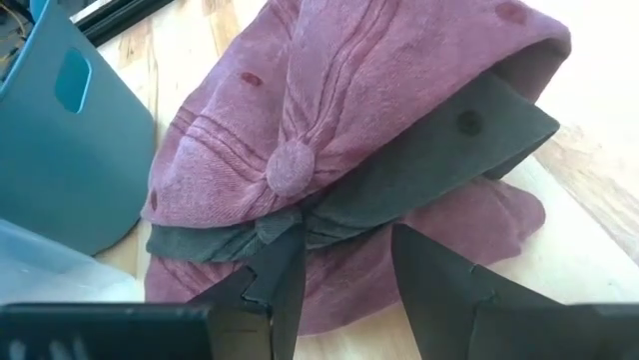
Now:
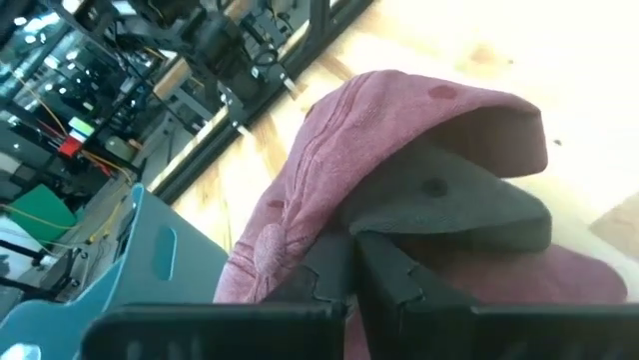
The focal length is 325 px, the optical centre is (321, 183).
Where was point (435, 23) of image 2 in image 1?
out of view
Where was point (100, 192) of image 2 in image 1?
out of view
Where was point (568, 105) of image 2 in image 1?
hidden
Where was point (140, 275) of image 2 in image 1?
[37, 94]
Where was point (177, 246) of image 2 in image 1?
[91, 82]
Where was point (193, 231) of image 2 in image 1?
[113, 75]
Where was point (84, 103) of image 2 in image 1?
out of view
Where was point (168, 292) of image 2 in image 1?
[75, 127]
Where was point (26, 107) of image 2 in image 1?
out of view
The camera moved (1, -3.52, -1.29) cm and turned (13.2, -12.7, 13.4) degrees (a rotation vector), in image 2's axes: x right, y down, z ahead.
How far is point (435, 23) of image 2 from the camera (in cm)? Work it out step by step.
Match in image 1: out of view, so can't triangulate
Estimated depth ≈ 35.2 cm
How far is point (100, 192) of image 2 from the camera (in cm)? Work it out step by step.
Match in image 1: out of view, so can't triangulate
Estimated depth ≈ 437.4 cm
